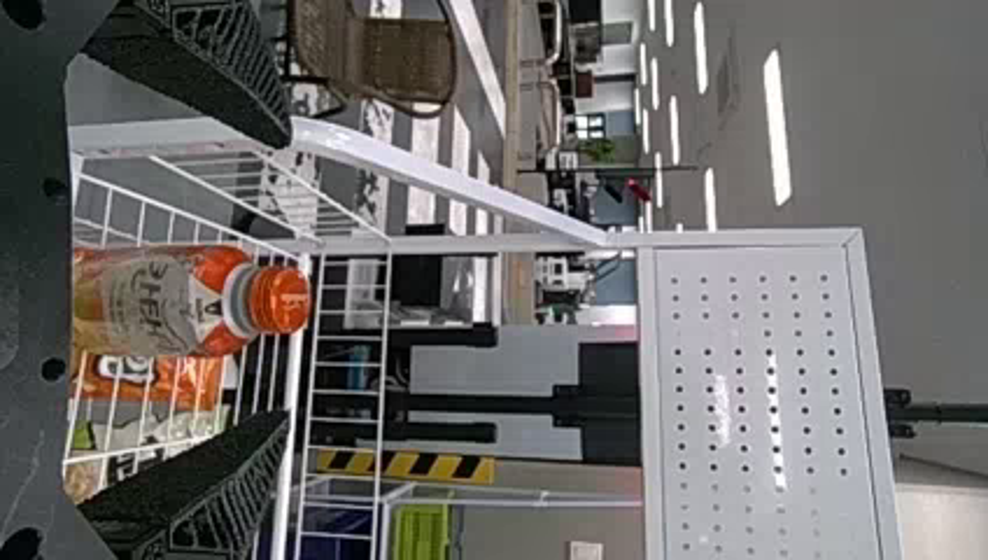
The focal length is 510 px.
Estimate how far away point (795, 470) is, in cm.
40.8
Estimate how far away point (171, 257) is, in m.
0.285
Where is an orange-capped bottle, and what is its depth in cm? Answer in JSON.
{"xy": [168, 299], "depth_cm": 26.8}
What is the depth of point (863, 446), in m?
0.403
